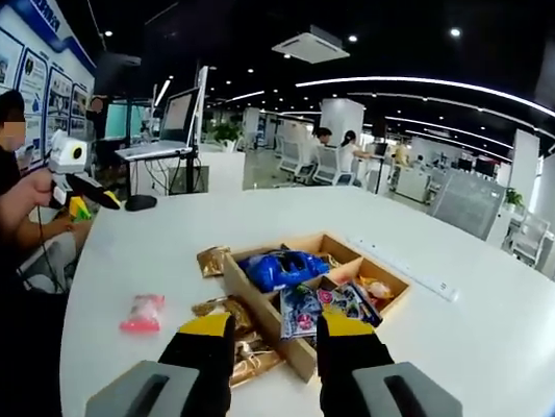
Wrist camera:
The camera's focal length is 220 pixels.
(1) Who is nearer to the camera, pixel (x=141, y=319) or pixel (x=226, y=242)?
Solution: Pixel (x=141, y=319)
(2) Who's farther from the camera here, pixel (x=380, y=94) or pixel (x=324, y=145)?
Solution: Pixel (x=380, y=94)
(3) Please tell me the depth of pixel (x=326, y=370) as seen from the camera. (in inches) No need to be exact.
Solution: 3 inches
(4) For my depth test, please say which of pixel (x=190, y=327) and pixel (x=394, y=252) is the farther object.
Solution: Pixel (x=394, y=252)
